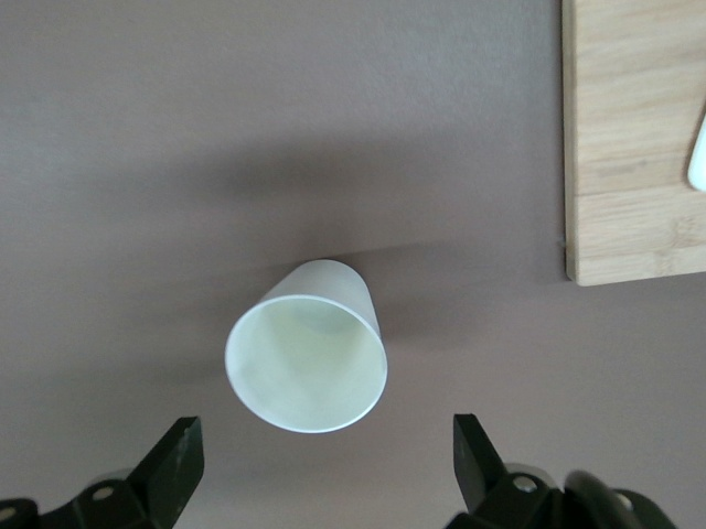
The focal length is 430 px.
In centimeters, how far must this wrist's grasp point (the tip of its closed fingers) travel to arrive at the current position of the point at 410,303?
12.6

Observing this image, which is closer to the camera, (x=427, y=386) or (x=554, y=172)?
(x=554, y=172)

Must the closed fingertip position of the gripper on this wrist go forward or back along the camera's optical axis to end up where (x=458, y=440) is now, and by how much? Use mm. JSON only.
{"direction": "back", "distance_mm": 23}

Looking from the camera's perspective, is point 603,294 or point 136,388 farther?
point 136,388

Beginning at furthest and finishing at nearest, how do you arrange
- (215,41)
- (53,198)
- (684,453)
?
(684,453) > (53,198) > (215,41)

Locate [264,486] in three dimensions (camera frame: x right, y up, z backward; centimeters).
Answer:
(-7.2, -17.4, -33.4)

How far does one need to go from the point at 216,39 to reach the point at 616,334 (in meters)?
0.300

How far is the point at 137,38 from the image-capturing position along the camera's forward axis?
232mm

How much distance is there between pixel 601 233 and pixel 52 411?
398mm

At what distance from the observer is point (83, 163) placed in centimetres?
25.6

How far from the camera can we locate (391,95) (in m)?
0.235

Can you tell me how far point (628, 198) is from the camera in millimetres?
231

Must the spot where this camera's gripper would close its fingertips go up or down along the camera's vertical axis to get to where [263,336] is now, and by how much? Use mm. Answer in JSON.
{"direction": "up", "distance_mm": 21}

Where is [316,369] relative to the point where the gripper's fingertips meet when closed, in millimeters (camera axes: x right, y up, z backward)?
(-12, 0, -82)

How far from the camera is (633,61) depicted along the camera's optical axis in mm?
210

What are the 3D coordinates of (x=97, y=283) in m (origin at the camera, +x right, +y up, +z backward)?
(-0.172, -0.012, -0.282)

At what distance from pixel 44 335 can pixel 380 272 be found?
0.240m

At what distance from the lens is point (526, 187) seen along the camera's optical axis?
0.811ft

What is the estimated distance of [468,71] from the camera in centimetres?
22.9

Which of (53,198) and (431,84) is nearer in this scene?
(431,84)

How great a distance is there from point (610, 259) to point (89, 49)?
12.45 inches

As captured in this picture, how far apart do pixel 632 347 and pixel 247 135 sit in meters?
0.278

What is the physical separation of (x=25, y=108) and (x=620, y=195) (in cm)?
34.2

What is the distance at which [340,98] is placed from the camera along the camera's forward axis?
0.237m

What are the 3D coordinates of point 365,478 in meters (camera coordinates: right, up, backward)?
(0.008, -0.163, -0.326)

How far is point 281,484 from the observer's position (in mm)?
332

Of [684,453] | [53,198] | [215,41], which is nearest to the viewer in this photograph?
[215,41]
